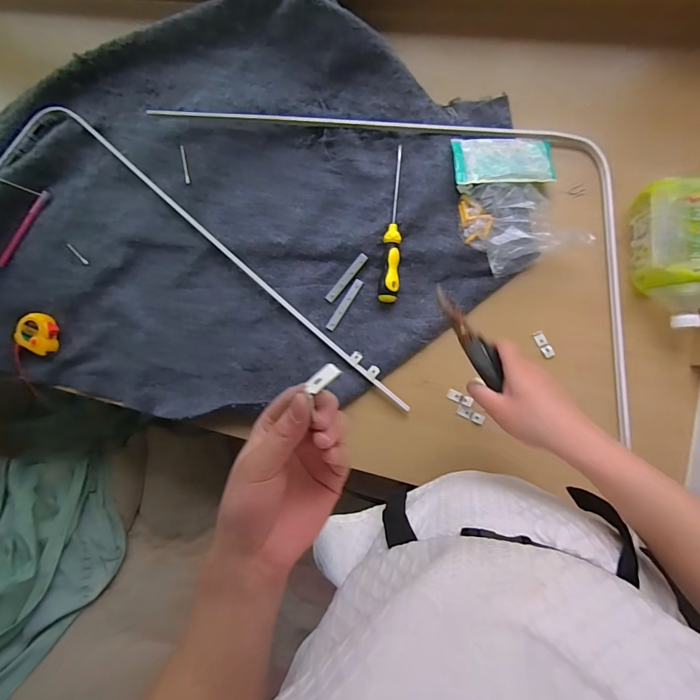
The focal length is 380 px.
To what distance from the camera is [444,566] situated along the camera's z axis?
0.261m

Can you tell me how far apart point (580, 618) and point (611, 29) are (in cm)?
83.8

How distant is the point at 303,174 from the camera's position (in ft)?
2.057

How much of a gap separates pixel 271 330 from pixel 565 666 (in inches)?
20.61

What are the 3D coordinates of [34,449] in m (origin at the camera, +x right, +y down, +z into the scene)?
(-0.905, 0.283, 1.058)

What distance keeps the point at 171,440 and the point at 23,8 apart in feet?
3.617

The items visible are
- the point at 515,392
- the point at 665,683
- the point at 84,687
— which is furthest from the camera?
the point at 84,687

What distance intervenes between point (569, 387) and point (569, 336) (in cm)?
7.5

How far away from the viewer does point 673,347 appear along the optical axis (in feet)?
1.767

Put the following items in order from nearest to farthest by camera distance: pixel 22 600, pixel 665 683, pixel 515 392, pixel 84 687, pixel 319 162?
pixel 665 683 → pixel 515 392 → pixel 319 162 → pixel 22 600 → pixel 84 687

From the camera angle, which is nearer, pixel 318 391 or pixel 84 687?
pixel 318 391

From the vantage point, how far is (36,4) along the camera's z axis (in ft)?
2.802

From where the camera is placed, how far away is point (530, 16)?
2.173 ft

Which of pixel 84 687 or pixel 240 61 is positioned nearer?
pixel 240 61

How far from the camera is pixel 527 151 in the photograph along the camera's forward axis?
0.573 m

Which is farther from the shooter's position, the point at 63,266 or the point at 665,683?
the point at 63,266

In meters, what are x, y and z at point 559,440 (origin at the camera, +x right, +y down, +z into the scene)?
(0.195, 0.083, 0.360)

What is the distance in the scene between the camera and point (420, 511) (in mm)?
394

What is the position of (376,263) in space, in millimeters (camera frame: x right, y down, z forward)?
(42, -139, 599)

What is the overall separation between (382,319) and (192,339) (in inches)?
12.86

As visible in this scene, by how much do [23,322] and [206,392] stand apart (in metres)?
0.342

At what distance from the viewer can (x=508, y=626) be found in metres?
0.240

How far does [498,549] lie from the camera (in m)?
0.281
